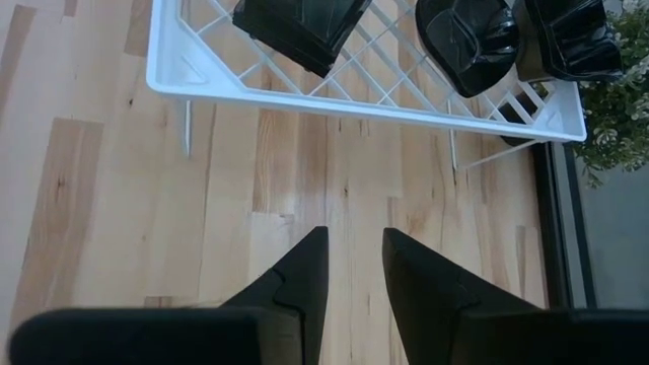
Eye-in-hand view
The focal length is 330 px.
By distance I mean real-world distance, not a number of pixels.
line length the spot at (50,290) to the spot at (89,14):
25.8 centimeters.
the spot at (103,98) observed depth:
30.8 centimeters.
direct distance the spot at (206,22)–the spot at (258,31):
20.6 centimeters.
nearest pick (the spot at (258,31), the spot at (50,213)):
The spot at (258,31).
shallower of the spot at (206,22) and the spot at (50,290):
The spot at (50,290).
